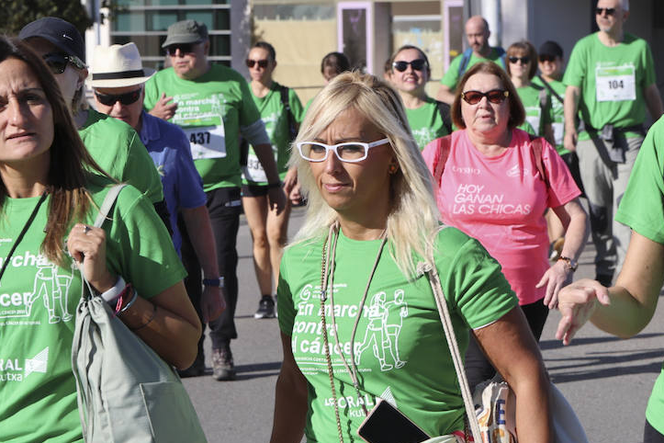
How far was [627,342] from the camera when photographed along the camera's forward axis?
32.9 ft

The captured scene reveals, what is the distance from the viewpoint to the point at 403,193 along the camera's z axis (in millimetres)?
3412

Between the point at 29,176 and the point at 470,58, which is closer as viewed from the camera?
the point at 29,176

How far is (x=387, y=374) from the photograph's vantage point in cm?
324

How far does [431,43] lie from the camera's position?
39061mm

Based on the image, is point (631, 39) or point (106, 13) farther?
point (106, 13)

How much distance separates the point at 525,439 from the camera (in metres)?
3.15

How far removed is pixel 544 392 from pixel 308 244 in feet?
2.09

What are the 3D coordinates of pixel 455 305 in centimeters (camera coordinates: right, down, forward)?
(26, 18, 328)

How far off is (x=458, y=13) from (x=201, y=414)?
31.3m

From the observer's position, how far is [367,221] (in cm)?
342

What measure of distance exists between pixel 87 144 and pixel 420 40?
34137 millimetres

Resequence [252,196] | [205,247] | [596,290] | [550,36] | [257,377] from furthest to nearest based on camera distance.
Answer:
[550,36]
[252,196]
[257,377]
[205,247]
[596,290]

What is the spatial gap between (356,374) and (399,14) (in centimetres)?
3672

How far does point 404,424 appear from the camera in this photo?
3.23m

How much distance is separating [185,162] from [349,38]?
33.3 meters

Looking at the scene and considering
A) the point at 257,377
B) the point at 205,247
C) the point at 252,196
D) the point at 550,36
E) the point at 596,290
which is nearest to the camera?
the point at 596,290

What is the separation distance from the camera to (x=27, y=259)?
3342 mm

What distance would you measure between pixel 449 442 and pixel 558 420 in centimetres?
23

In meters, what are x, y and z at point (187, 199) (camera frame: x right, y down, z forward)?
(-0.66, -0.10, 7.07)

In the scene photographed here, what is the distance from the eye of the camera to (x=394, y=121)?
3443 mm

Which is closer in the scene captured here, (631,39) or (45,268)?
(45,268)

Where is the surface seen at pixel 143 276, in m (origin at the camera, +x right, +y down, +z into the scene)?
(-0.41, 0.12, 3.36)
